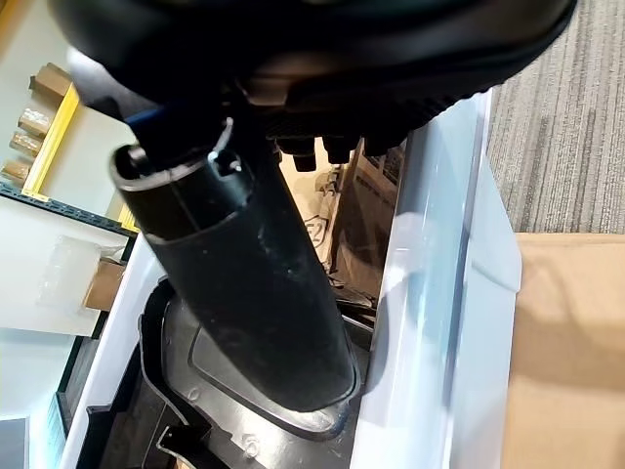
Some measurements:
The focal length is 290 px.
- How much distance separates the camera from the spot at <259, 114>?
- ~59 mm
- Tell me the distance from the viewpoint to the spot at <178, 209>.
- ~49 mm
- Find the distance between the spot at <557, 122> and the camera.
- ~517 mm
- Compute the depth of the spot at <562, 166> in camera coordinates.
- ~489 mm
